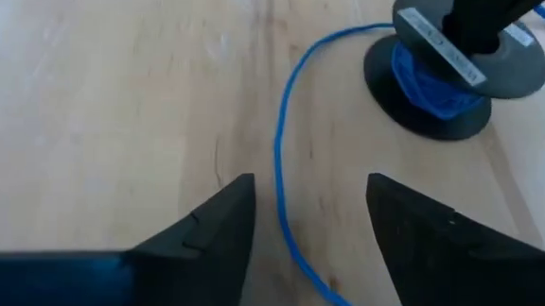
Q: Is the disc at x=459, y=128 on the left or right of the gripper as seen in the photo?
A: I'd say right.
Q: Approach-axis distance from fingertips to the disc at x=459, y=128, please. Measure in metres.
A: That'd be 0.039 metres.
